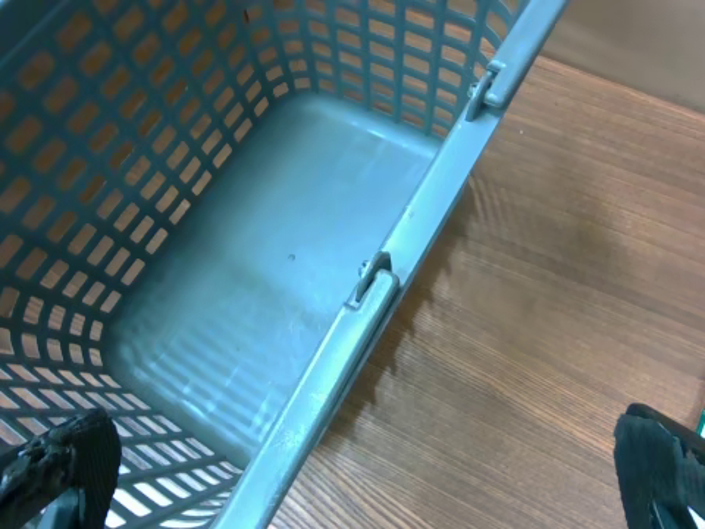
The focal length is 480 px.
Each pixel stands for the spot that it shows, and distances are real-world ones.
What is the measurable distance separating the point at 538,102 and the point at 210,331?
0.436 metres

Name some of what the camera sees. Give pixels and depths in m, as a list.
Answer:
- basket (263,293): 0.454 m

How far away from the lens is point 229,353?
0.439m

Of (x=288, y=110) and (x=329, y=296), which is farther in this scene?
(x=288, y=110)

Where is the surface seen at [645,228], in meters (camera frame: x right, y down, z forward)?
(0.295, -0.036, 0.468)

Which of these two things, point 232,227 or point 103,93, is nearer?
point 103,93

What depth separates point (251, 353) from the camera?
17.23 inches

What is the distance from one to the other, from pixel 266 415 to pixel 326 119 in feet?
1.004

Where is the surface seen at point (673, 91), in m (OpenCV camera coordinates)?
(0.351, -0.189, 0.506)

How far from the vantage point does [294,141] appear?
50.7 cm

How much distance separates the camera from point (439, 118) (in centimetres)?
44.9

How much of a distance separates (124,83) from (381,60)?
0.709 ft

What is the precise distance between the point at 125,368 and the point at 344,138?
1.012ft

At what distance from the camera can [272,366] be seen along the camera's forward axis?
0.432 metres

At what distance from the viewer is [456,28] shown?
36.4cm

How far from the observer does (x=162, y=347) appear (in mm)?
445

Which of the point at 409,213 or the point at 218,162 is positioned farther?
the point at 218,162

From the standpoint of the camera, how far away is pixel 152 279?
46.2cm
